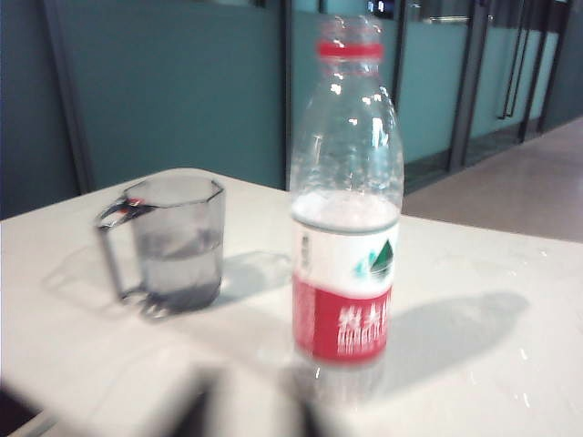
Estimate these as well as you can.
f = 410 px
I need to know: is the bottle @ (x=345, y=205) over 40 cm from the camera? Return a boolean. false
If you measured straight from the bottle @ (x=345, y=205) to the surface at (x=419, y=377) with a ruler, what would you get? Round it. Going straight from the bottle @ (x=345, y=205) to the surface at (x=419, y=377) covers 16 cm.
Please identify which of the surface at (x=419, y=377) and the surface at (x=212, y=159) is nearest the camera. Looking at the surface at (x=419, y=377) and the surface at (x=212, y=159), what sits nearer the lens is the surface at (x=419, y=377).
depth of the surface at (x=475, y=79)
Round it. The distance from the camera to the surface at (x=475, y=79) is 344 cm.
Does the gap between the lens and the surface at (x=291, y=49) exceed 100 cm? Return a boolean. true
